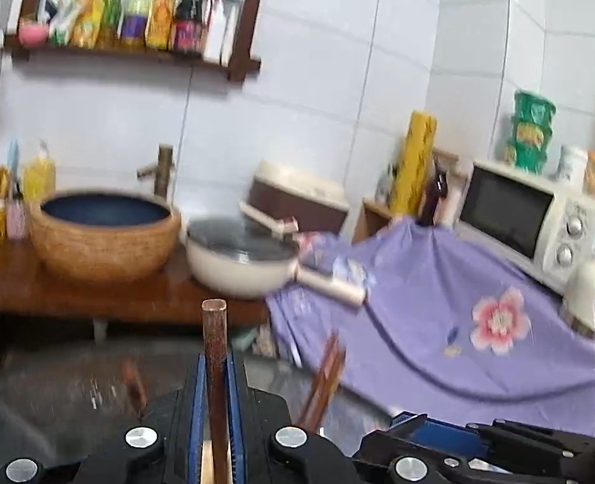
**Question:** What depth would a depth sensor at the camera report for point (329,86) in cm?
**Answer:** Measured from the camera, point (329,86) is 125.6 cm away.

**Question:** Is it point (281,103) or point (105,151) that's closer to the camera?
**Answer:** Between point (281,103) and point (105,151), the one that comes first in depth is point (105,151).

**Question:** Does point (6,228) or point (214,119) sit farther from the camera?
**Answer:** Of point (6,228) and point (214,119), the one farther from the camera is point (214,119).

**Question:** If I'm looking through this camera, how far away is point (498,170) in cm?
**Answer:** From where the picture was taken, point (498,170) is about 101.4 cm away.

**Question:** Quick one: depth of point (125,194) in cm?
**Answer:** The scene depth at point (125,194) is 102.0 cm.

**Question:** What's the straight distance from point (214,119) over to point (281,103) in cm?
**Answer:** Point (214,119) and point (281,103) are 23.0 cm apart.

